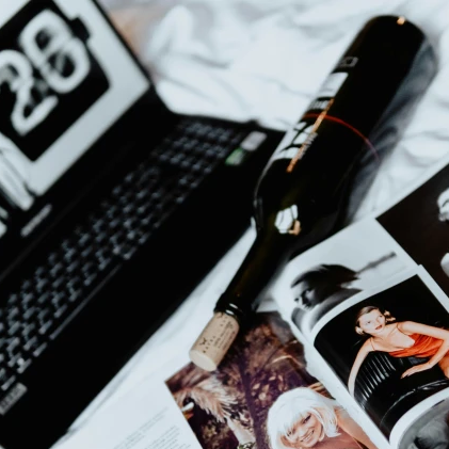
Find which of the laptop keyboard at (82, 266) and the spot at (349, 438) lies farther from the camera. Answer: The laptop keyboard at (82, 266), I'd say.
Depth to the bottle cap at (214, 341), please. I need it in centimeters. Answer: It's roughly 54.4 centimeters from the lens.
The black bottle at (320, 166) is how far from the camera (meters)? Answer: Close to 0.596 meters.
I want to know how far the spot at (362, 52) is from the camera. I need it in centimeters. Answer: The depth is 62.9 centimeters.
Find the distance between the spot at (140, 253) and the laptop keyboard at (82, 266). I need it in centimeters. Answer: It's about 4.8 centimeters.
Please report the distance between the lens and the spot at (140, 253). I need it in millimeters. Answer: I'd estimate 644 millimeters.
